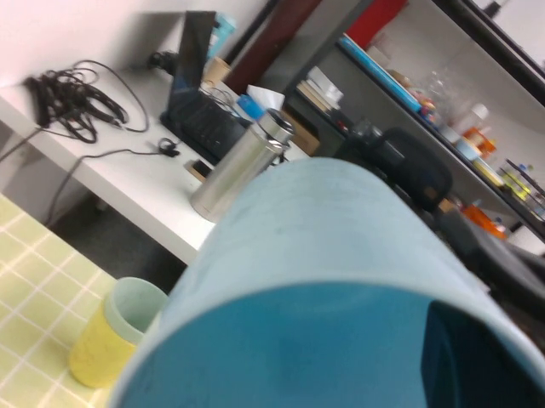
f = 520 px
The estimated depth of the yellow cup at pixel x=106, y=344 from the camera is 0.541 m.
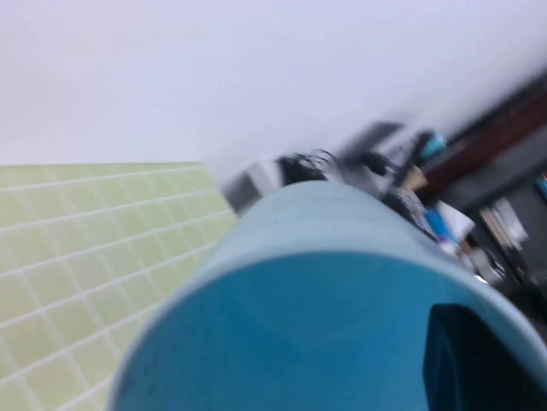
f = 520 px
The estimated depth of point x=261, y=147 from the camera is 0.994 m.
